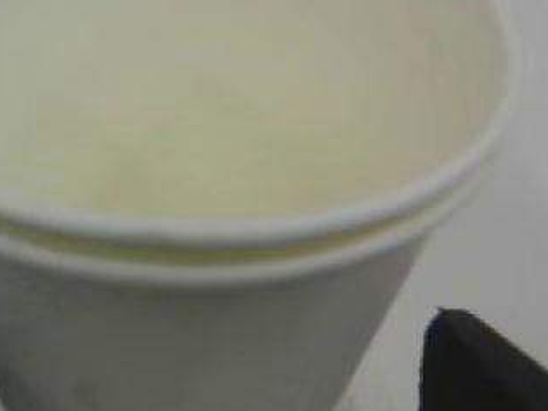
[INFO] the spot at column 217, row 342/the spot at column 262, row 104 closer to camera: The spot at column 217, row 342
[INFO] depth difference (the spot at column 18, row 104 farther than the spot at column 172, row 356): 3.3 centimetres
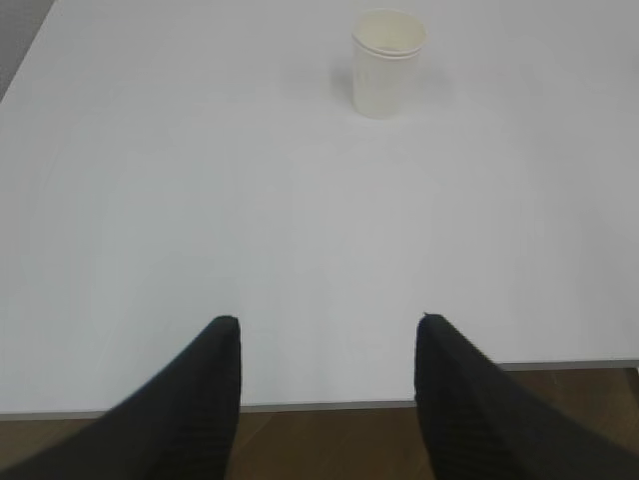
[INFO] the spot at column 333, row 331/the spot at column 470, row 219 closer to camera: The spot at column 333, row 331
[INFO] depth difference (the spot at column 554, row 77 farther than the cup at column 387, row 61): 11.0 centimetres
